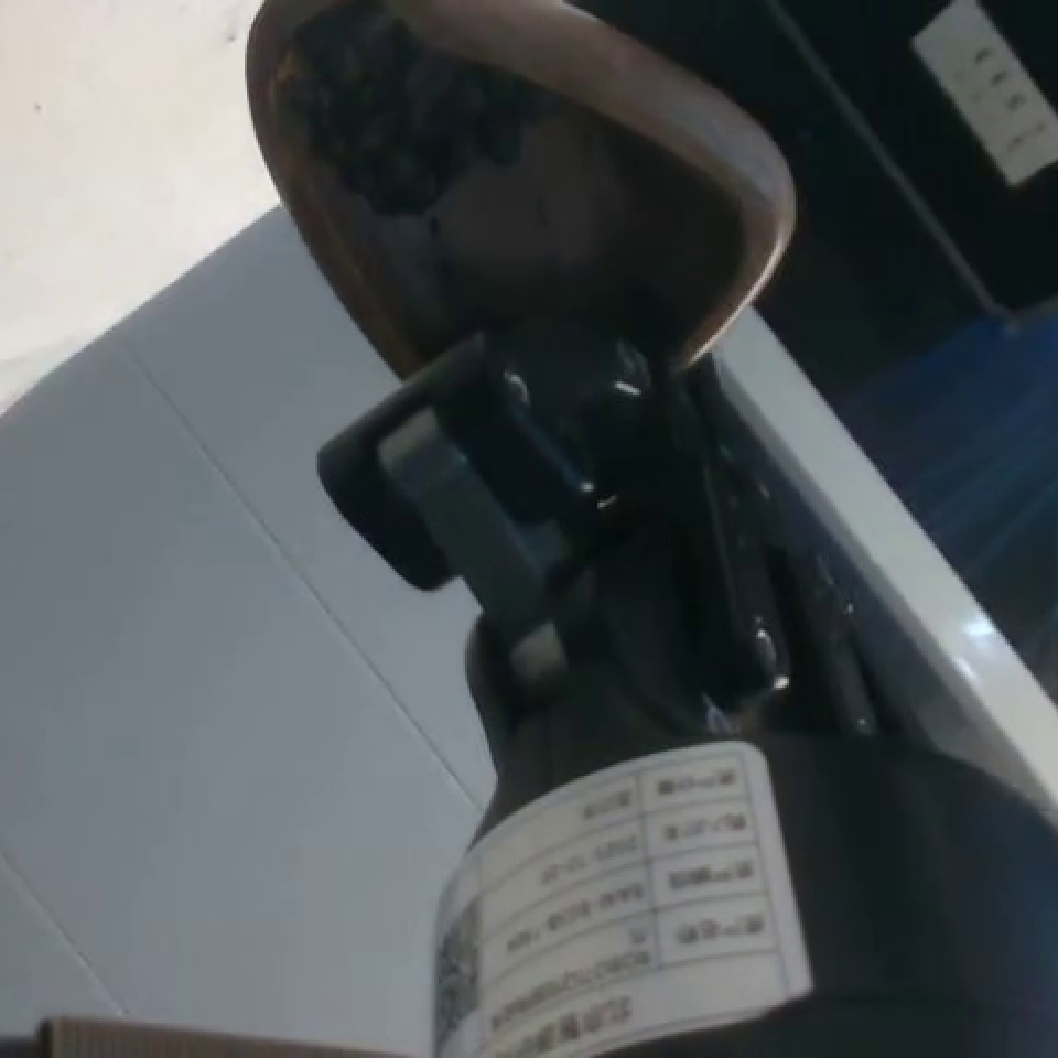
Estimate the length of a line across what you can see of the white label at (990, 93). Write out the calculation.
Physical size ≈ 11.5 cm
Opposite edges: (962, 114), (1023, 71)
Size in the image = sqrt((1023 - 962)^2 + (114 - 71)^2) = 75 px
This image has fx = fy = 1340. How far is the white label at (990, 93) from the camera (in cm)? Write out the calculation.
Distance from the camera = focal length * physical size / size in the image = 1340 * 11.5 / 75 = 205.5 cm
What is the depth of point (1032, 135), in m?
2.117
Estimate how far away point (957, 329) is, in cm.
230.8
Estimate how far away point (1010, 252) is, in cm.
224.9
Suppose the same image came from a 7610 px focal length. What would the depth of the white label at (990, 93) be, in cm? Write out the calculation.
Distance from the camera = focal length * physical size / size in the image = 7610 * 11.5 / 75 = 1166.9 cm
